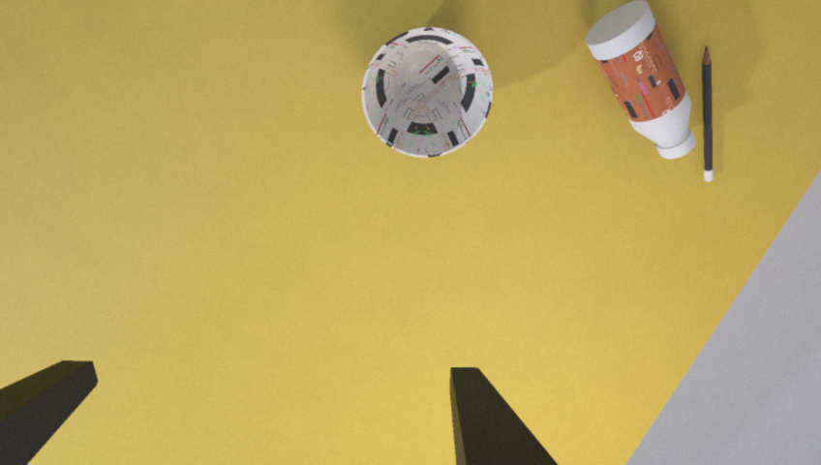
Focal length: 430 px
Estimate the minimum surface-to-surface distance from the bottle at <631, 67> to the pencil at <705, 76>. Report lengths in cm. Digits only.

2.4

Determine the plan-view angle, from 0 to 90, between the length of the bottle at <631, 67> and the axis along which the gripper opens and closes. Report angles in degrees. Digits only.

49

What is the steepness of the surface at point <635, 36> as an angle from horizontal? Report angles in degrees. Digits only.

6

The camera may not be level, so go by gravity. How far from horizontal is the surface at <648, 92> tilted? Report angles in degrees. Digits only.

16

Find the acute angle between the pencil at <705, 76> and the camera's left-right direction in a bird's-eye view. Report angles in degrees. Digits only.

66

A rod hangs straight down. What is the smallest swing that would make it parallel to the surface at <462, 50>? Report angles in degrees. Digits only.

26

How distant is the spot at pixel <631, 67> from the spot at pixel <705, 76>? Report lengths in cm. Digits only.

10.0

